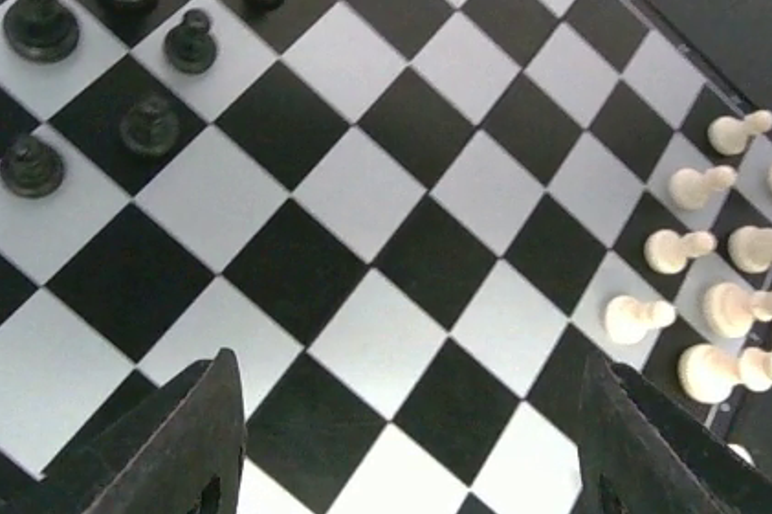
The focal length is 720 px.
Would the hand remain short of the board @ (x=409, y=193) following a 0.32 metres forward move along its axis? no
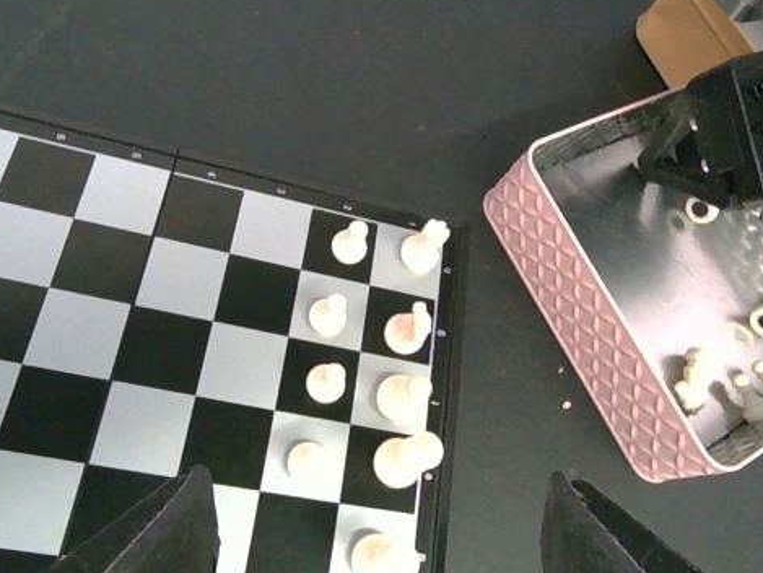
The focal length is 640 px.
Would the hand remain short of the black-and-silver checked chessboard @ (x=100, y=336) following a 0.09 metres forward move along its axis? yes
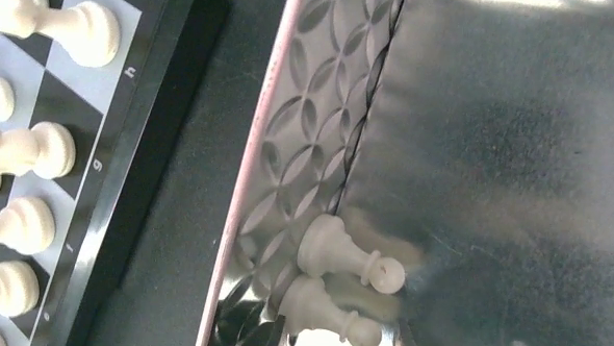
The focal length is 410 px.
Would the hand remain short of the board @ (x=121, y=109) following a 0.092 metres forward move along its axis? no
